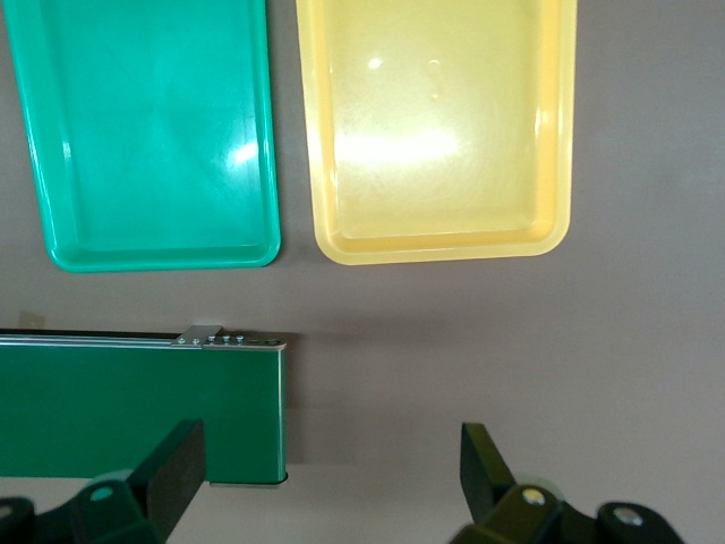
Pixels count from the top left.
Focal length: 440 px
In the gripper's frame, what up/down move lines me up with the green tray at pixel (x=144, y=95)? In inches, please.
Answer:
8.3 up
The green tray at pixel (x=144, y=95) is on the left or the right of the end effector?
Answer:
left
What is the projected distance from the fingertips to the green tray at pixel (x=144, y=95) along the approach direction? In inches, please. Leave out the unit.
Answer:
12.7
